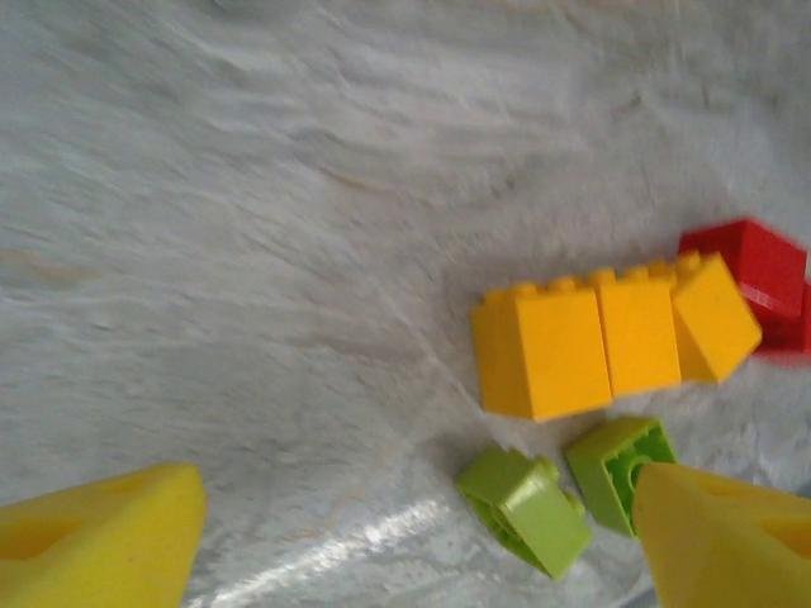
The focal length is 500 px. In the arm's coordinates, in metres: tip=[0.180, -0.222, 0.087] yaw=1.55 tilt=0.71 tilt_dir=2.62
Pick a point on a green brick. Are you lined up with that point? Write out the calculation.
Green brick: at (513, 493)
Spot straight below the gripper: (331, 447)
Offset right in the image ≈ 0.049 m
Offset up in the image ≈ -0.012 m
Image right, in the arm's axes = (cos(yaw), sin(yaw)) = (cos(1.55), sin(1.55)) = (0.021, 1.000)
Image up, in the arm's axes = (-sin(yaw), cos(yaw)) = (-1.000, 0.021)
Move = offset right × image right + offset up × image up = 0.049 × (0.021, 1.000) + (-0.012) × (-1.000, 0.021) = (0.013, 0.049) m
New position = tip + move = (0.180, -0.222) + (0.013, 0.049) = (0.193, -0.173) m
Length of the move = √(0.013² + 0.049²) = 0.051 m
Lined up (within 0.02 m)? 0.051 ≥ 0.02, so no
